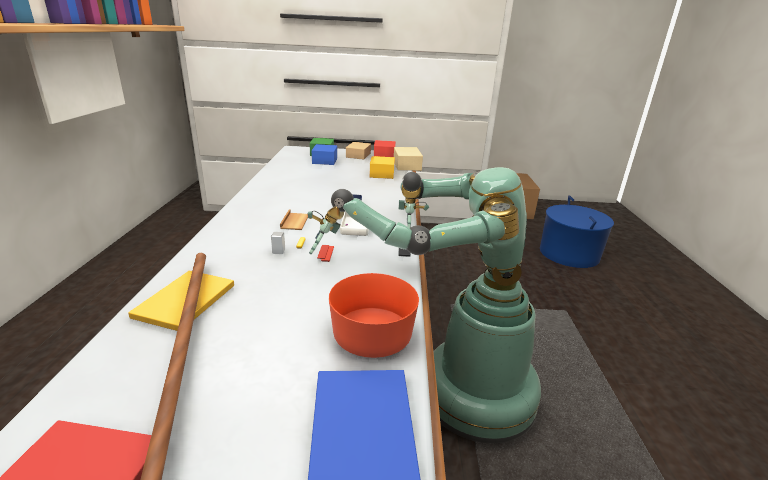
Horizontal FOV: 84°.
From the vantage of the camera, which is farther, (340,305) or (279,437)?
(340,305)

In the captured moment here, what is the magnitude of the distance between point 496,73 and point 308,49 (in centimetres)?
132.0

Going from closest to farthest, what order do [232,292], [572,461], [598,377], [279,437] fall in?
[279,437]
[232,292]
[572,461]
[598,377]

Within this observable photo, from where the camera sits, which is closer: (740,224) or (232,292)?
(232,292)

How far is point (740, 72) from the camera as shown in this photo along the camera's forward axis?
280.0 centimetres

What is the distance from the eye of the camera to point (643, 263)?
307.1cm

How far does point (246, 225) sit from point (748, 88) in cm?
318.1

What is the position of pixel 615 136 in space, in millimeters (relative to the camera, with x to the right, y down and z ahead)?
(2100, -939, 3895)

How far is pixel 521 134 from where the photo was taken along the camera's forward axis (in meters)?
3.919

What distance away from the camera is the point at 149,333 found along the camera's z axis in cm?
101.3

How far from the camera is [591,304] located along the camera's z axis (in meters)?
2.570

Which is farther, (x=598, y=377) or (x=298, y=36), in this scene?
(x=298, y=36)

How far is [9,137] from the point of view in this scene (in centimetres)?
214.8

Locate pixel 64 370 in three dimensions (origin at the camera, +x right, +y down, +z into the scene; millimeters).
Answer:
(-667, 272, 896)

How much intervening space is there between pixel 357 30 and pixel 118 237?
221.2 centimetres

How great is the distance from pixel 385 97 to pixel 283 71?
0.740 meters

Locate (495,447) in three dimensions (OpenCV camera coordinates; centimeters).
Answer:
(42.6, 79.3, 164.1)

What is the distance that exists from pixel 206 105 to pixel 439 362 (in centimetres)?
255.7

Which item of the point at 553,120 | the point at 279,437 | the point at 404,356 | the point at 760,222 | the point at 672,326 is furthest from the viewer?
the point at 553,120

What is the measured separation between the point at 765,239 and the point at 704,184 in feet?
2.152

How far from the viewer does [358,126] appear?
317.9cm

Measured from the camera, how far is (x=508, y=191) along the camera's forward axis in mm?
1353

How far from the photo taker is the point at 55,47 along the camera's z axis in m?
2.024
